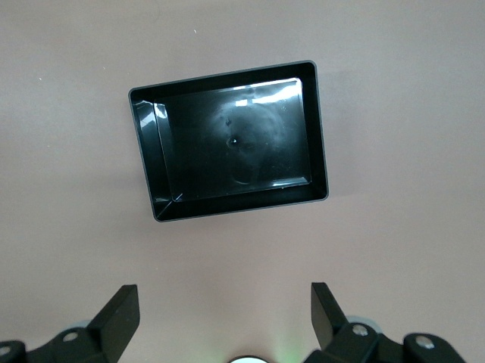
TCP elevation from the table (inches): 18
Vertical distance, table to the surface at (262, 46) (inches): 0
